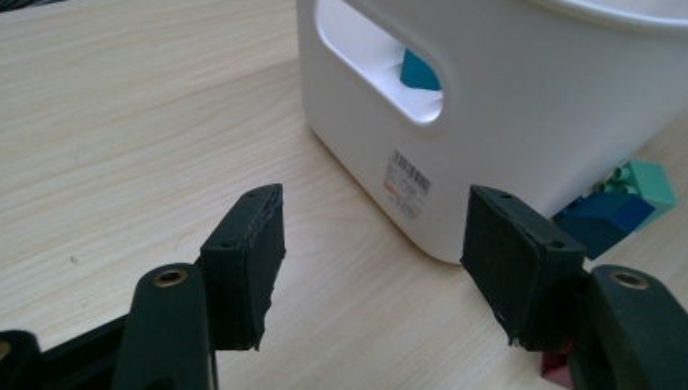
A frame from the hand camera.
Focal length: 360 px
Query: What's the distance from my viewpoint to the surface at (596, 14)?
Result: 80 millimetres
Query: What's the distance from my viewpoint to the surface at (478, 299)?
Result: 194 millimetres
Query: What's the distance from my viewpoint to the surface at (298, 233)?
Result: 211 millimetres
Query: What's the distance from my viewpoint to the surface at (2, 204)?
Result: 211 millimetres
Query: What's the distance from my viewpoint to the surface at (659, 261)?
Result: 217 millimetres
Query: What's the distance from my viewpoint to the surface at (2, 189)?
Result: 217 millimetres
